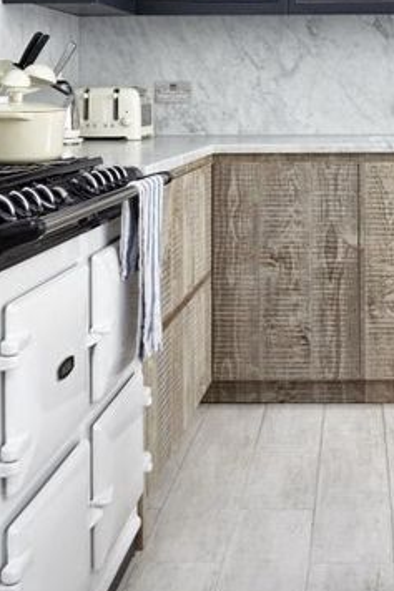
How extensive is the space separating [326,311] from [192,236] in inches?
28.4

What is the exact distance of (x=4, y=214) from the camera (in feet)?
5.29

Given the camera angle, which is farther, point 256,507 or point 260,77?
point 260,77

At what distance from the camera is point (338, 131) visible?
178 inches

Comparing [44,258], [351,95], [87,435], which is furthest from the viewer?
[351,95]

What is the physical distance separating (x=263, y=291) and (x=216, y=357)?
0.90 feet

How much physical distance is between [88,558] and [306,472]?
1.26 metres

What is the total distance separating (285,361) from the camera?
4017 mm

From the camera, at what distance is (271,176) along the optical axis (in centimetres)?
392

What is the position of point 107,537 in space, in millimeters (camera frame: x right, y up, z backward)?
(-168, -451, -2287)

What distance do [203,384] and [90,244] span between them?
1.71 meters

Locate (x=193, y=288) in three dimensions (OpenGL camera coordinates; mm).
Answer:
(-10, 24, -3537)

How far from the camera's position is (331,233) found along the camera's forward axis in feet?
12.9

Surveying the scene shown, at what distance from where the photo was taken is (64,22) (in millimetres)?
4245

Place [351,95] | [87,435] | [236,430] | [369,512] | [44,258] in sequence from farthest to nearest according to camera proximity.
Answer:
1. [351,95]
2. [236,430]
3. [369,512]
4. [87,435]
5. [44,258]

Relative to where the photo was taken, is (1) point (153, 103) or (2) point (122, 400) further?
(1) point (153, 103)

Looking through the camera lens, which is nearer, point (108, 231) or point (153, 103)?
point (108, 231)

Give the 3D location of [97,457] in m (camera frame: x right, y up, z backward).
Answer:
(-0.18, -0.29, -2.17)

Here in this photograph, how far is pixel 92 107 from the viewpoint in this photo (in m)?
3.78

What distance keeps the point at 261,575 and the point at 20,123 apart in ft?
3.58

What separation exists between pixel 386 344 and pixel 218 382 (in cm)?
59

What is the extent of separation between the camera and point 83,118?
3792 mm

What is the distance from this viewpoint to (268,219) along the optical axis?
3942mm
